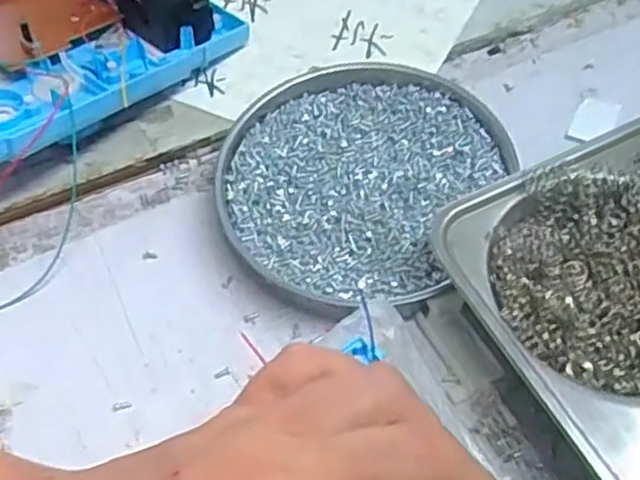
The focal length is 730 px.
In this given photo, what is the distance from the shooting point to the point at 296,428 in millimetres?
186

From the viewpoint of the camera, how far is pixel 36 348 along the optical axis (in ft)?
1.064

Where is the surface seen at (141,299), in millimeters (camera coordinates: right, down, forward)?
(-83, 27, 337)

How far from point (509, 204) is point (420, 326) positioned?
6.5 centimetres

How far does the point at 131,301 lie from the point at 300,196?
9.3 centimetres

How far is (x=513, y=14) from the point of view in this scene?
41.6 centimetres

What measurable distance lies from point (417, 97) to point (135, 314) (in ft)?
0.571

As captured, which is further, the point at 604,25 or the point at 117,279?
the point at 604,25

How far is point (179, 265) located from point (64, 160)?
84mm

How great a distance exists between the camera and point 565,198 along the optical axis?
0.304 m

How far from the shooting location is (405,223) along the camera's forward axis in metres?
0.336

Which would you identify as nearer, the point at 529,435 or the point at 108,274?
the point at 529,435

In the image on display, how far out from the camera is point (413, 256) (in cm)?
32.4

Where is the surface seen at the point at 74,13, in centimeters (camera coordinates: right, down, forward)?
(-13.6, -12.5, 40.6)

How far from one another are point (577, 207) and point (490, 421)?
9.5 centimetres

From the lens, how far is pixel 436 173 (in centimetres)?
34.8

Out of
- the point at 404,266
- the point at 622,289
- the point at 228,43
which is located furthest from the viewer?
the point at 228,43

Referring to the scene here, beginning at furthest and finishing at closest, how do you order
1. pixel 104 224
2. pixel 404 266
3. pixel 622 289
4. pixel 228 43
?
pixel 228 43
pixel 104 224
pixel 404 266
pixel 622 289

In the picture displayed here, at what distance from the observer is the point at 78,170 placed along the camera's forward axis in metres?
0.365

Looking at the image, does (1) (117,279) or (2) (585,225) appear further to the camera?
(1) (117,279)

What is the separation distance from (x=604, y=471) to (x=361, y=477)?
0.116 m

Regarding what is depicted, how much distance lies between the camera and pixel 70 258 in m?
0.348

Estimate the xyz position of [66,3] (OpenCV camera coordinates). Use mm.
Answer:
(-142, -133, 410)
